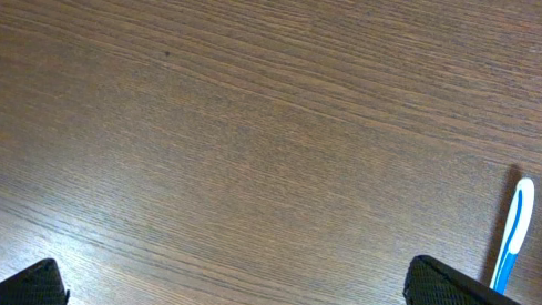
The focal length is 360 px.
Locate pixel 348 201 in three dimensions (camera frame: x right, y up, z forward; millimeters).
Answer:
(55, -35, 267)

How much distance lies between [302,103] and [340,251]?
113 millimetres

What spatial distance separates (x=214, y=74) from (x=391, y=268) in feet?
0.633

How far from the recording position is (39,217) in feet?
1.001

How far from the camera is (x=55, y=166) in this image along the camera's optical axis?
29.5 cm

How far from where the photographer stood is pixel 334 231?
272 mm

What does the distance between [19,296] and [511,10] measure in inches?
11.26

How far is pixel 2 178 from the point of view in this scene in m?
0.304

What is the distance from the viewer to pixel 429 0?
0.240 metres

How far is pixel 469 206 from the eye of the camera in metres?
0.257

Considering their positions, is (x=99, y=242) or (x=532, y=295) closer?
(x=532, y=295)

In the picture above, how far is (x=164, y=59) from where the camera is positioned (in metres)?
0.268

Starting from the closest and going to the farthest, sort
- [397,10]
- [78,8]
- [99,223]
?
1. [397,10]
2. [78,8]
3. [99,223]

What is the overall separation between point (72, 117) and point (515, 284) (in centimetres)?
35.5

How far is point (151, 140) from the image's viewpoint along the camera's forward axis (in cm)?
28.0

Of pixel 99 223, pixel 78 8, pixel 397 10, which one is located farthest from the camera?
pixel 99 223

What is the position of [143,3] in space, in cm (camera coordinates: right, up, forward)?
(-9.7, 11.3, 26.3)

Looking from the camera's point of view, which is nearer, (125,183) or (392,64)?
(392,64)

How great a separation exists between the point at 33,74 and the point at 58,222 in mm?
129

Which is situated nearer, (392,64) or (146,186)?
(392,64)

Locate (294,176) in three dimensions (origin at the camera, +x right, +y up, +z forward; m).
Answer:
(0.016, -0.018, 0.270)

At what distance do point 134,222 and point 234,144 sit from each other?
0.360ft

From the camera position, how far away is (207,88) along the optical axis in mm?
267
